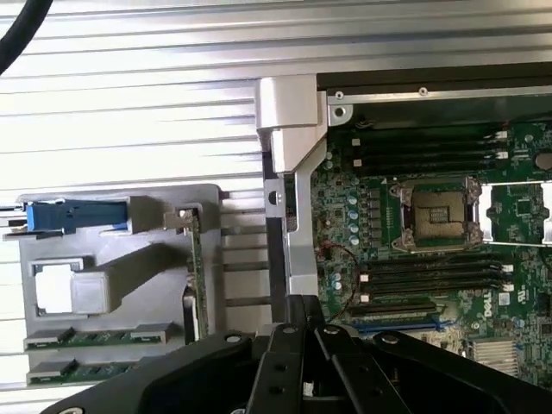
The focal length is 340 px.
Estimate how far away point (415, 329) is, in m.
0.356
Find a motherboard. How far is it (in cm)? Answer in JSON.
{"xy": [432, 215], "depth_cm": 35.5}
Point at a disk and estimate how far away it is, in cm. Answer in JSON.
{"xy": [78, 215], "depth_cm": 25.0}
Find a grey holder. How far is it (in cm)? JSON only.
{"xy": [139, 267], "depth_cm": 29.3}
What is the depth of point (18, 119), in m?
0.365
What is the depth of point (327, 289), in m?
0.358
